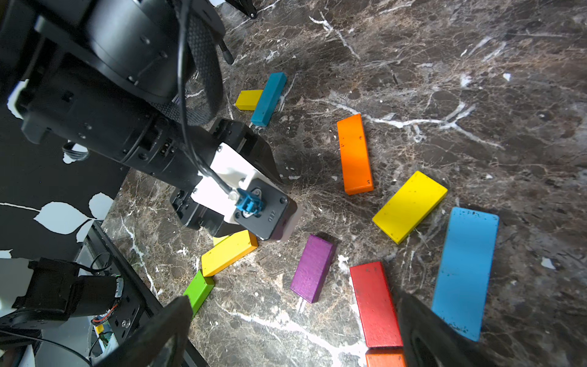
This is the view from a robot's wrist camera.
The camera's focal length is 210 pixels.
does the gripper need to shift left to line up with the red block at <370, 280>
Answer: no
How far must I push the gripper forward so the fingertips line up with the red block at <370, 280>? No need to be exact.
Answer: roughly 7 centimeters
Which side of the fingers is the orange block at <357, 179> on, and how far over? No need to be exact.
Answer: 7 centimeters right
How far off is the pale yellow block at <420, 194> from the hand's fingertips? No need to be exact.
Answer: roughly 15 centimeters
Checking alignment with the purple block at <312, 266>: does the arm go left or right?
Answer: right
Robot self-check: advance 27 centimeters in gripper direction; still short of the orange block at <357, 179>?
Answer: no
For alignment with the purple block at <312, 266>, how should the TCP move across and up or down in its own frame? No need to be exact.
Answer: 2 centimeters right / 8 centimeters down
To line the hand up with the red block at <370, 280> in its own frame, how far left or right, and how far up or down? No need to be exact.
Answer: 7 centimeters right / 6 centimeters down
